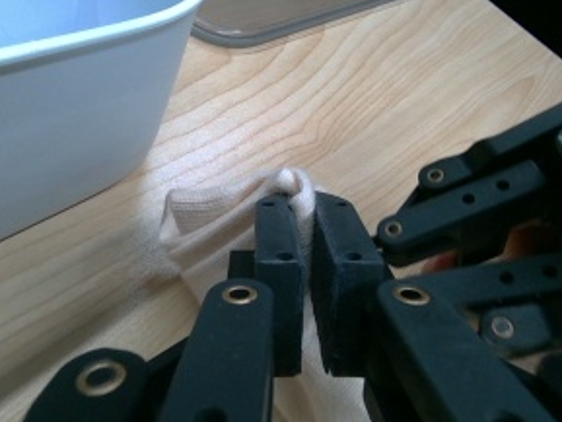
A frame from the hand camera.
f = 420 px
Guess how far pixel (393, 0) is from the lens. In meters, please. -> Around 0.341 meters.
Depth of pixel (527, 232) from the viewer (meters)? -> Around 0.139 meters.
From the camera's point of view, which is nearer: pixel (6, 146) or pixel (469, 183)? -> Pixel (6, 146).
